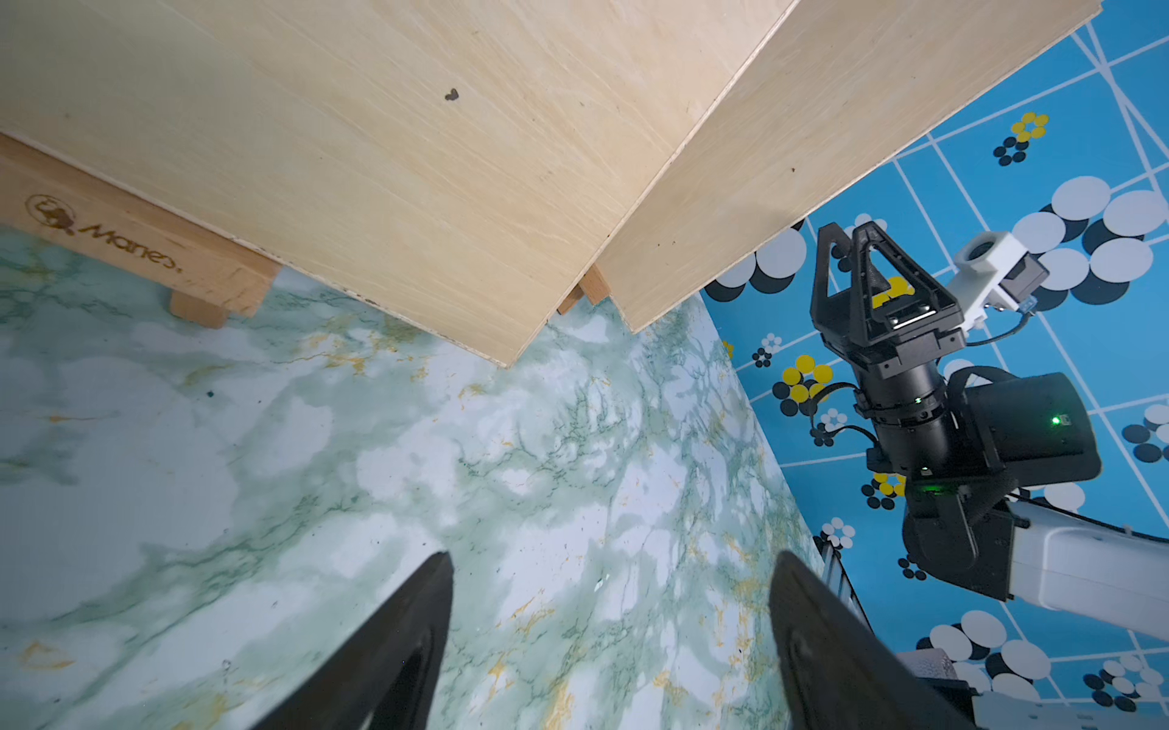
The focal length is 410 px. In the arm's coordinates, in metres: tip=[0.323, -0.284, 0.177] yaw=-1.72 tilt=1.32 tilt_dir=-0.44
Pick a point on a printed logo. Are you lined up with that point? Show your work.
Printed logo: at (126, 240)
Spot straight below the gripper: (336, 645)
Gap right in the image ≈ -0.130 m
Gap up in the image ≈ 0.100 m
Image right, in the arm's axes = (cos(yaw), sin(yaw)) = (cos(-1.72), sin(-1.72)) = (-0.149, -0.989)
Image up, in the arm's axes = (-sin(yaw), cos(yaw)) = (0.989, -0.149)
Move = gap right × image right + gap up × image up = -0.130 × (-0.149, -0.989) + 0.100 × (0.989, -0.149) = (0.118, 0.114) m
Target = tip + move = (0.323, -0.284) + (0.118, 0.114) = (0.441, -0.170) m
Distance to move = √(0.118² + 0.114²) = 0.164 m
Lined up (within 0.02 m)? 0.164 ≥ 0.02, so no
